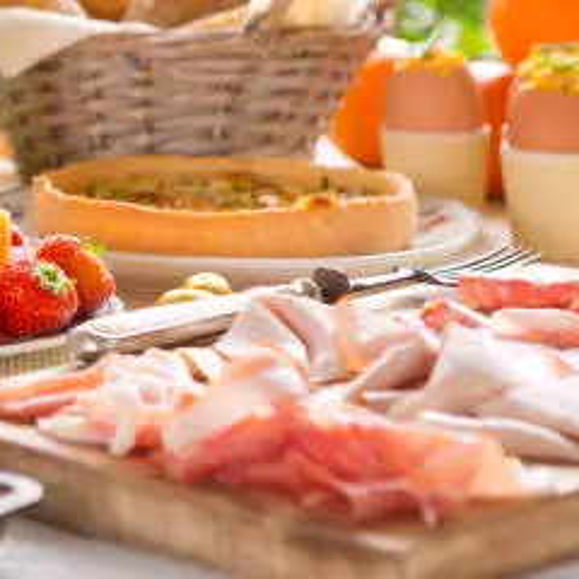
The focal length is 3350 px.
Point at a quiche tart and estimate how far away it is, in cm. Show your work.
Position in the image: (227, 208)
Opposite edges: (34, 199), (416, 213)
Apparent span = sqrt((416 - 34)**2 + (213 - 199)**2) = 382 px
True span ~ 17.8 cm
Depth = focal length * true span / apparent span = 3350 * 17.8 / 382 = 156.1 cm
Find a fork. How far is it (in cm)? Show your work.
Position in the image: (227, 307)
Opposite edges: (68, 346), (536, 254)
Apparent span = sqrt((536 - 68)**2 + (346 - 254)**2) = 477 px
True span ~ 19.0 cm
Depth = focal length * true span / apparent span = 3350 * 19.0 / 477 = 133.4 cm
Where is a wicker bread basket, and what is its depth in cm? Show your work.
Position in the image: (201, 80)
Opposite edges: (8, 133), (389, 27)
Apparent span = sqrt((389 - 8)**2 + (133 - 27)**2) = 395 px
True span ~ 20.2 cm
Depth = focal length * true span / apparent span = 3350 * 20.2 / 395 = 171.3 cm
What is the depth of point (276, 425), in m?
1.149
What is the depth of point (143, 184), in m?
1.646
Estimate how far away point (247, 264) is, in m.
1.516
